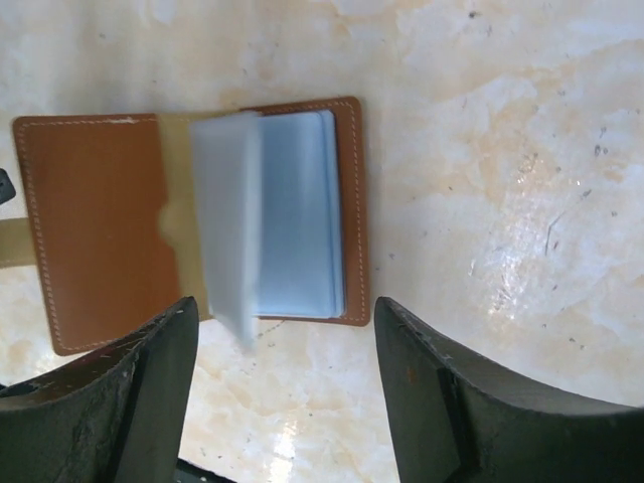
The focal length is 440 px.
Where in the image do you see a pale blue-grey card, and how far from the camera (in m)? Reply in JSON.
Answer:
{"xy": [298, 225], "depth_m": 0.194}

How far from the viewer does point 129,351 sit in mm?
91

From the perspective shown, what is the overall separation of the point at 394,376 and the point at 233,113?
0.472 ft

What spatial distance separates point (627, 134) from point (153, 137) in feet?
0.655

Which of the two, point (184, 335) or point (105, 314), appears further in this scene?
point (105, 314)

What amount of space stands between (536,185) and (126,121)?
0.590 feet

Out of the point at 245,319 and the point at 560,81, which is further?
the point at 245,319

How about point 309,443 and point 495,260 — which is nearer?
point 495,260

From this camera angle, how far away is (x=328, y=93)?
195 millimetres

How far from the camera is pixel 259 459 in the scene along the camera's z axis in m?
0.244

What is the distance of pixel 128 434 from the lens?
8.1 cm

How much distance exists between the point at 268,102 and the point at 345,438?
17.5cm

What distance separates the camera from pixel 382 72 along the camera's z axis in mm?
189

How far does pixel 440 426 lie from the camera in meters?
0.084

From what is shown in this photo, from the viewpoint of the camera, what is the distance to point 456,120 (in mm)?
187

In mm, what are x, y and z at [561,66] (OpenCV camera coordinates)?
(94, -69, 175)

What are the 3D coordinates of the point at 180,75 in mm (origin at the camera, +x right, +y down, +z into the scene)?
(-69, -80, 208)

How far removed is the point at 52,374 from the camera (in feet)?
0.261
